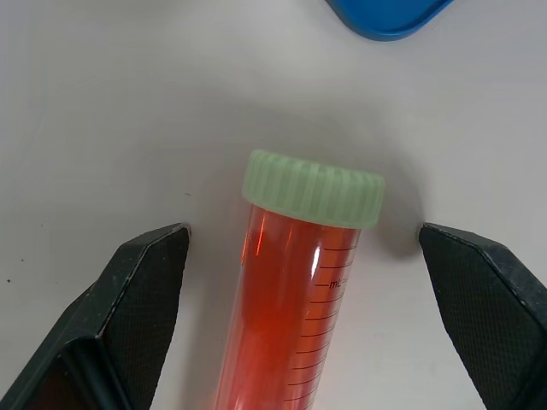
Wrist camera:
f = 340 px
**Checking: how far is the point at [133, 162] from my camera right now, in millimetres? Leave out the unit.**
99

**Distance of the red test tube located at [295, 300] from the lens, in millimetres? Leave out the unit.**
84

**For this image, determine the depth of the point at [257, 61]. Use millimetres. Leave out the unit.**
96

**Give the depth of the point at [341, 160] relative to the camera. Use millimetres. Leave out the unit.**
102

**Checking: how far is the point at [283, 72] from my camera right now, in millimetres? Leave out the unit.**
97

**If I'm looking through this camera, how far away is the point at [345, 44], in millimetres? Leave out the unit.**
96

**What's the straight distance from the red test tube located at [295, 300] over to the point at [423, 23], in millimetres? Leave out the unit.**
81

